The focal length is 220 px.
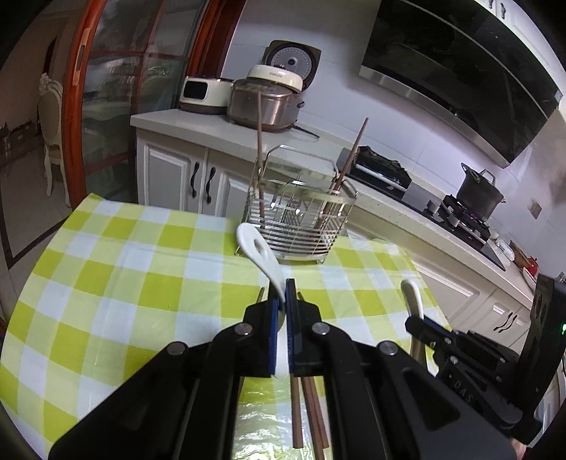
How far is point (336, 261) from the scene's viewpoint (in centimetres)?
42.2

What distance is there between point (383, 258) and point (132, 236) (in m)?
0.530

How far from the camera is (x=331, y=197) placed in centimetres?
29.4

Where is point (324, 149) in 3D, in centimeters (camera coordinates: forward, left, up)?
(77.0, -16.0, 31.4)

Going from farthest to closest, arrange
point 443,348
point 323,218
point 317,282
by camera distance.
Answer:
point 317,282
point 323,218
point 443,348

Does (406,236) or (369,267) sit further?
(406,236)

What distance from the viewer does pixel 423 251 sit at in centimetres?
54.0

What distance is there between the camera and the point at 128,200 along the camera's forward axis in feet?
3.200

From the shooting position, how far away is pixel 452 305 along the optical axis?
592 millimetres

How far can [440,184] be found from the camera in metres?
0.911

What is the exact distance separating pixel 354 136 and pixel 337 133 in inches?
3.39

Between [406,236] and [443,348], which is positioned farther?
[406,236]

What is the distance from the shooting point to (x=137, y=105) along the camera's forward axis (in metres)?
0.721

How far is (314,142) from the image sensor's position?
2.728 feet

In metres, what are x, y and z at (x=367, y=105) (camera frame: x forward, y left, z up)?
(0.859, -0.405, 0.605)

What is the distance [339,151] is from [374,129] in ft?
0.897

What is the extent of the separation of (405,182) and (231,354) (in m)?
0.764
